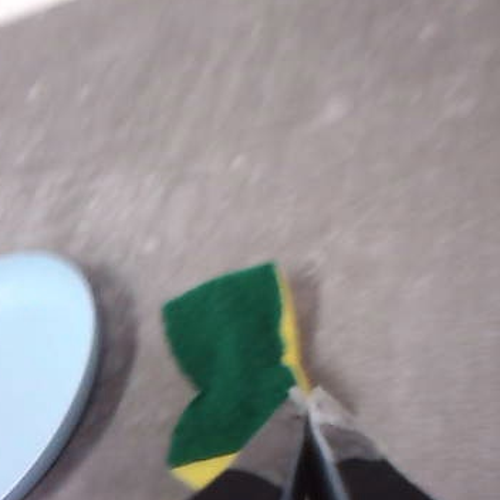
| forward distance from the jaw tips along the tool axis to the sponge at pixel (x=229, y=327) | 7 inches |
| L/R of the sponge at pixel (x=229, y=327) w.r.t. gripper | Left |
